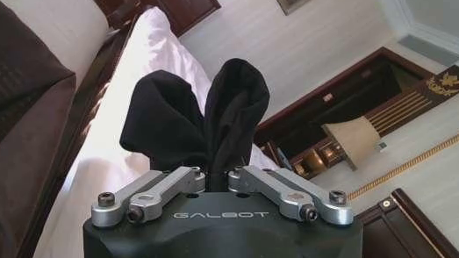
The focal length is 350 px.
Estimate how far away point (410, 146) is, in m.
2.691
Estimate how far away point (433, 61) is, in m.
3.212
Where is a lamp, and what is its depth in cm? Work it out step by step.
Pixel: (357, 136)
Edges: (341, 146), (371, 124)
Apparent size = sqrt((371 - 341)^2 + (146 - 124)^2) = 37 px
Physical size: about 30.0 cm
Distance = focal length * physical size / apparent size = 350 * 30.0 / 37 = 283.8 cm
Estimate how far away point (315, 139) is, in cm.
379.4
